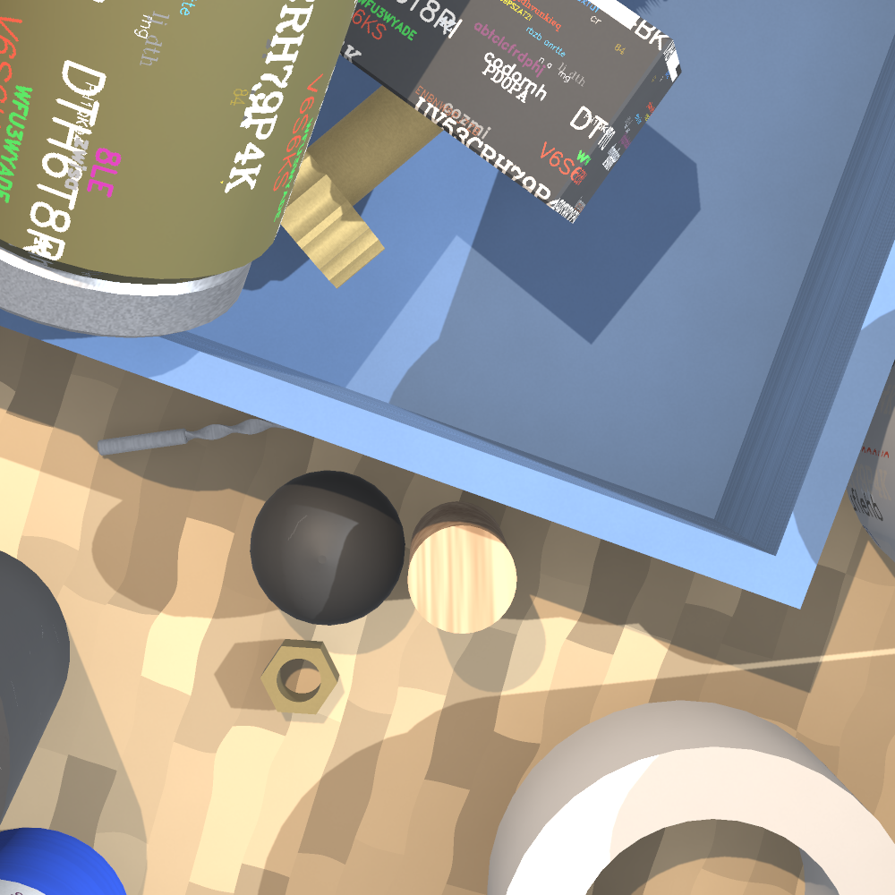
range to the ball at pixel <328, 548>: 36.3 centimeters
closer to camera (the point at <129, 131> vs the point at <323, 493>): the point at <129, 131>
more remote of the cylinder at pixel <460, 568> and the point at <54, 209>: the cylinder at pixel <460, 568>
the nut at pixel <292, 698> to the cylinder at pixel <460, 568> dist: 8.1 centimeters
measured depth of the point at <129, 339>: 32.6 centimeters
